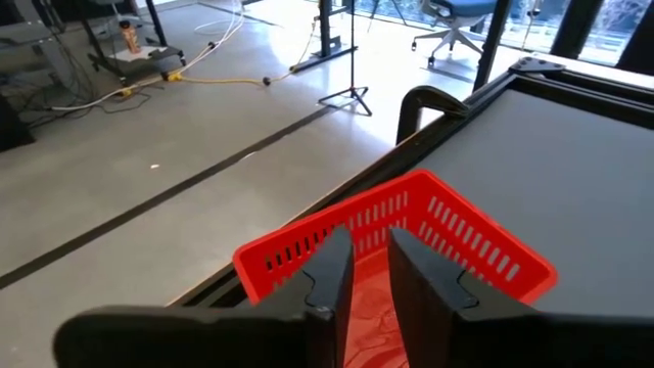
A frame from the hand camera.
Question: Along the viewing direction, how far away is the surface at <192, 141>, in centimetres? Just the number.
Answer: 193.4

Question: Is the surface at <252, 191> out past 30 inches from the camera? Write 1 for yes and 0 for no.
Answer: 1

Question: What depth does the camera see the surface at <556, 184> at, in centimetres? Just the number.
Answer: 31.2

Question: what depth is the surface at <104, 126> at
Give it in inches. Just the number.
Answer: 82.5

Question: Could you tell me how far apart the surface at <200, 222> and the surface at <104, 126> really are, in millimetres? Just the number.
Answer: 1225

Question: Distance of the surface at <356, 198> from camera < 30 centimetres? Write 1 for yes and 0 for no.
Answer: 1

